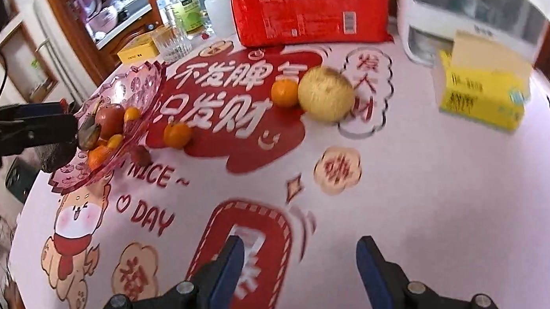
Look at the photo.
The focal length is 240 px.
Prompt: In image pixel coordinates, with x growing rightward, does the pear seen at <325, 95> have a smaller x value than the small red fruit seen at <141, 154>? Return JSON.
Response: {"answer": "no"}

Prompt: Trimming the image from the bottom edge upward, which of the small red fruit seen at <141, 154> or the pear seen at <325, 95> stays visible longer? Return JSON.
Response: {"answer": "the pear"}

Prompt: Filling the blank in 'the small red fruit seen at <141, 154> is to the ___ of the pear seen at <325, 95>', which word makes it false, right or left? Return JSON.
Response: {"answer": "right"}

